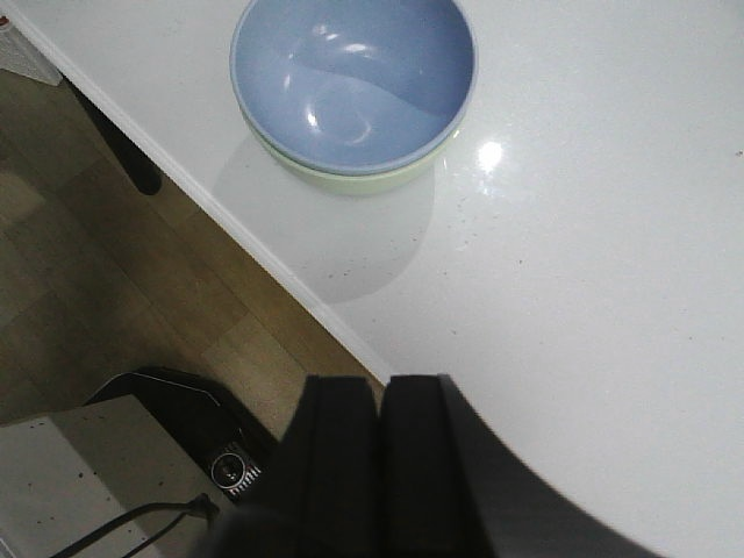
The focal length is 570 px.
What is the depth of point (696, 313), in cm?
34.0
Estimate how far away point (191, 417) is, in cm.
93.1
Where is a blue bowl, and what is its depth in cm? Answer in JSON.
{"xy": [355, 87], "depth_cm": 37.0}
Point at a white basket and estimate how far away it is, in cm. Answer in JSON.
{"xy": [21, 58], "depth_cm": 124.9}
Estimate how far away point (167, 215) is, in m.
1.226
